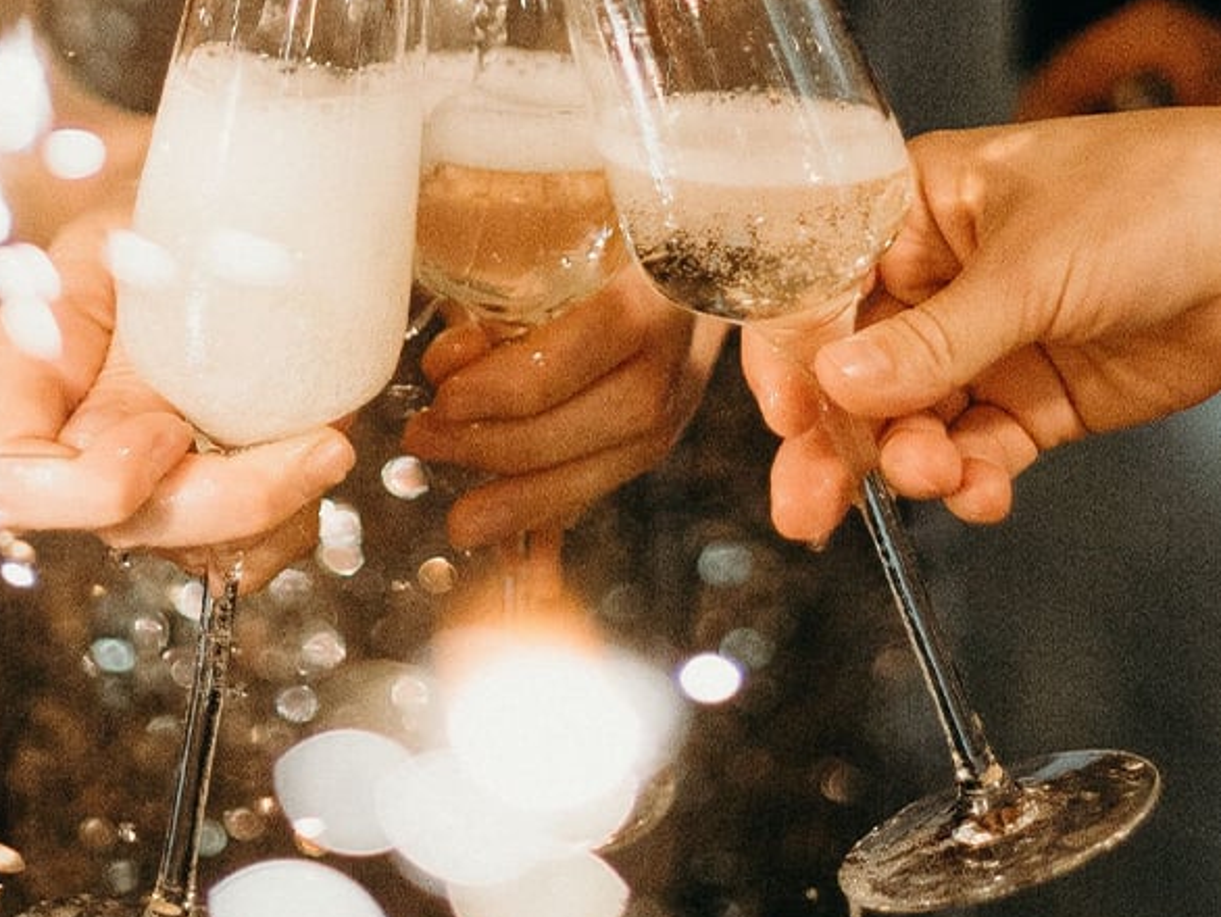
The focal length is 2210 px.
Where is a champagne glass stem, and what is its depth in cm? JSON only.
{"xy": [915, 605], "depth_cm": 42.1}
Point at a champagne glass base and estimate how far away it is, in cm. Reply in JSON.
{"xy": [1005, 834], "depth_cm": 41.4}
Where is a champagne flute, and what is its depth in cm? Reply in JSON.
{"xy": [780, 224], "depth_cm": 39.3}
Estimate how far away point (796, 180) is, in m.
0.390
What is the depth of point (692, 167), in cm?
39.3
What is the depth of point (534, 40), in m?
0.472
